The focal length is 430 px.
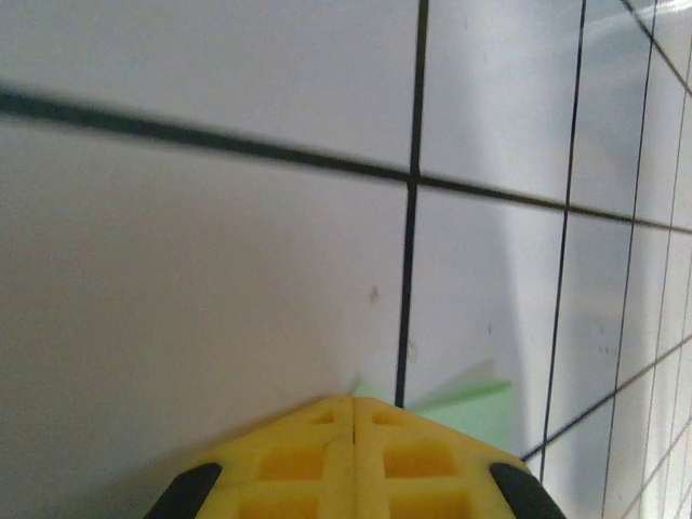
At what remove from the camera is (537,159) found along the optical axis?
15.1 centimetres

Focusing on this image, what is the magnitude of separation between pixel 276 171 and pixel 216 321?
0.029 meters

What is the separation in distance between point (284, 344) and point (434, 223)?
0.173 feet

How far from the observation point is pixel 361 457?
0.066 m

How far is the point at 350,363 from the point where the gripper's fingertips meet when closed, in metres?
0.012

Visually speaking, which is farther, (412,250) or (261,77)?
(412,250)

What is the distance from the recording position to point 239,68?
0.072 m

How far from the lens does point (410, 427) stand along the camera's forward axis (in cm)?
7.5

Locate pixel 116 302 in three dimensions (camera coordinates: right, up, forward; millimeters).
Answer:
(-33, -6, 62)

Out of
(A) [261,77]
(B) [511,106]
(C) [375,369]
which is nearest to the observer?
(A) [261,77]

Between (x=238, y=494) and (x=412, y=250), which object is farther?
(x=412, y=250)

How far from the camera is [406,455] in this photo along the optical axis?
73 millimetres

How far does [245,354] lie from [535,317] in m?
0.124

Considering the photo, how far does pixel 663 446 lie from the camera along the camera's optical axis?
0.369 metres

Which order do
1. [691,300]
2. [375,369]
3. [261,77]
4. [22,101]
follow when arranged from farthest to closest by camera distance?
[691,300]
[375,369]
[261,77]
[22,101]

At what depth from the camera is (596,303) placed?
0.686ft

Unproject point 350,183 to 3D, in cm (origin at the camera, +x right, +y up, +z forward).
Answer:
(0.1, 1.7, 9.1)

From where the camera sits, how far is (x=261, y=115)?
0.247ft

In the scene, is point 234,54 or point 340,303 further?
point 340,303

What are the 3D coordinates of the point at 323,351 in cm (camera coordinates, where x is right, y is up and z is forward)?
(-0.4, -1.9, 9.0)

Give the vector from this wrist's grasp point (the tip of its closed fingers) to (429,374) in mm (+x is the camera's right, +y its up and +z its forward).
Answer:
(22, 3, 24)

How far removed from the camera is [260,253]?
7.8cm

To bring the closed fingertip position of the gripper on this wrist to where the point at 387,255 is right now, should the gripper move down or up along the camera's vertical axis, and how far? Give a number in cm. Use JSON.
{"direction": "up", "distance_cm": 3.6}

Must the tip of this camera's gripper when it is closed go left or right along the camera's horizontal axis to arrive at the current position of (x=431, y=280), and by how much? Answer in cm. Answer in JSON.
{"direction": "right", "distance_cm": 2.2}

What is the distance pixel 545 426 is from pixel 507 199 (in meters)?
0.103

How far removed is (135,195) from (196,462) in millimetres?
45

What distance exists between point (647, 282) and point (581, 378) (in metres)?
0.118
